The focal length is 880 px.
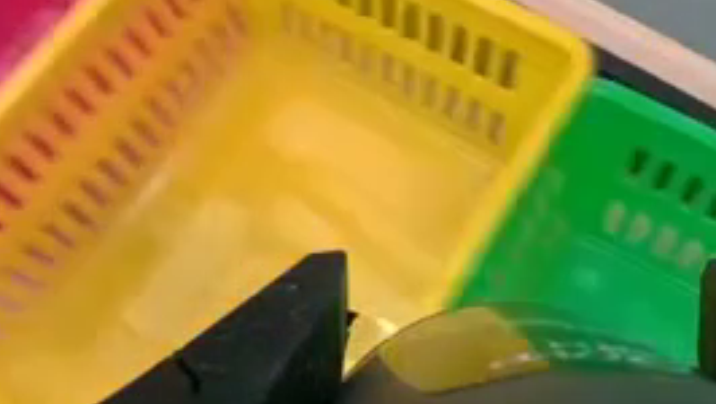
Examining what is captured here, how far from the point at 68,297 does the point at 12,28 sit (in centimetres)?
9.5

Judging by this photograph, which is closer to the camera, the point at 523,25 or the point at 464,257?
the point at 464,257

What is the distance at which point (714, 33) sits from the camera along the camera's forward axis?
3.960 feet

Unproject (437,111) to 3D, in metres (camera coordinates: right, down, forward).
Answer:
(0.023, -0.026, 0.248)

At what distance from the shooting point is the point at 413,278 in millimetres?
236

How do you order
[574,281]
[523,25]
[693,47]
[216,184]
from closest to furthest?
[523,25]
[574,281]
[216,184]
[693,47]

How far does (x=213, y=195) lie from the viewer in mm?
253

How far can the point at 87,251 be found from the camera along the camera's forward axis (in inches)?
9.76

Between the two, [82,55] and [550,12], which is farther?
[550,12]

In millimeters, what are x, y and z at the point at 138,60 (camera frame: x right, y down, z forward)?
(-56, -37, 231)

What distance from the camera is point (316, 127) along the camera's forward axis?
25.8 cm

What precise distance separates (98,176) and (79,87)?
0.094 ft

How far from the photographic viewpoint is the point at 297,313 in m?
0.088

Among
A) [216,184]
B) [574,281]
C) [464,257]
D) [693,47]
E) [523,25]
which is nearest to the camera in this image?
[464,257]

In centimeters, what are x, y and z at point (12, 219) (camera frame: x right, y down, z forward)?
(-8.3, 0.4, 22.2)

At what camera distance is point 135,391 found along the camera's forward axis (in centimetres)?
7.3

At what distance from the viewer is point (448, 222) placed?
241 mm

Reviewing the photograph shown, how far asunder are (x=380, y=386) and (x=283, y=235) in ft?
0.539

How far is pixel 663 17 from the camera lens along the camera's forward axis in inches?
48.16

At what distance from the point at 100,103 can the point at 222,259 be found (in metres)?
0.053

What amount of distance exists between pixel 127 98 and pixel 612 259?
135 mm

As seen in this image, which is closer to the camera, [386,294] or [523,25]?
[523,25]

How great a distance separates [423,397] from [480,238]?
0.108 metres
